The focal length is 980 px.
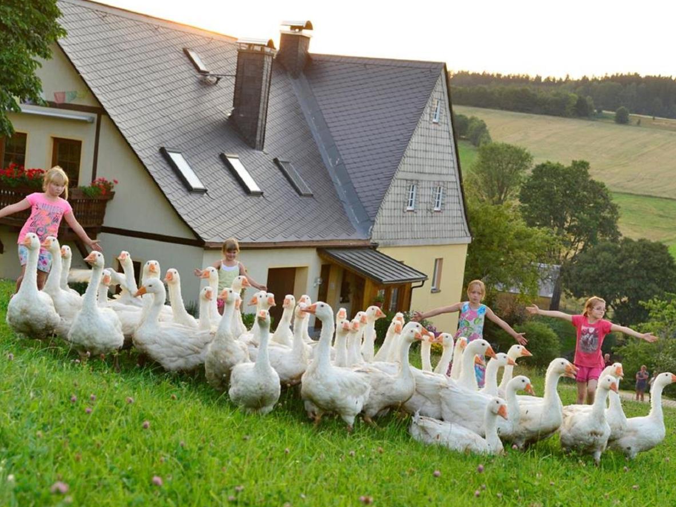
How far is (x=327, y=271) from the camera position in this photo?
1214 inches

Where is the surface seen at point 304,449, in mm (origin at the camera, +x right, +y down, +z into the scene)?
(-287, 1668, 8285)

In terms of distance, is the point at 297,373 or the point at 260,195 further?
the point at 260,195

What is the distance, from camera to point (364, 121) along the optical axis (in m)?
34.6

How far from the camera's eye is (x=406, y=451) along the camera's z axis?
9.24 m

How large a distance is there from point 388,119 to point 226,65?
238 inches

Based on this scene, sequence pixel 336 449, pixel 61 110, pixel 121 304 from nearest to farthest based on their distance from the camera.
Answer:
pixel 336 449, pixel 121 304, pixel 61 110

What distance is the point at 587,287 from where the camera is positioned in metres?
69.1

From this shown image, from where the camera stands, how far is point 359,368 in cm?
1095

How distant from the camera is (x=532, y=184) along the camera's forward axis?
247ft

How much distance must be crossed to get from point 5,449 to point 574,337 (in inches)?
2495

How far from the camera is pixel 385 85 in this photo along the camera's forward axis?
35.8 m

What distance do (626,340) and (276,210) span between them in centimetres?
3639

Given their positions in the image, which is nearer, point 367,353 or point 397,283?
point 367,353

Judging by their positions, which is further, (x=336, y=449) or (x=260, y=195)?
(x=260, y=195)

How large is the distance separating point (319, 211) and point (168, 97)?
5.84m

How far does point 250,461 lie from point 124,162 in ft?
64.3

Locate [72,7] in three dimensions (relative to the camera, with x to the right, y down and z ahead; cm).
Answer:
(-761, -706, 2792)

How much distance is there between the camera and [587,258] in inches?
2758

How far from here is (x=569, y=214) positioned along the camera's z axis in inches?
2970

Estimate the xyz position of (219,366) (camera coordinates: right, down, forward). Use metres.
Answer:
(-1.26, 1.20, 10.36)

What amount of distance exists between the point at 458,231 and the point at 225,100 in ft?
43.4

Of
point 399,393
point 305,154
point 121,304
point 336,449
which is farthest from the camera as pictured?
point 305,154
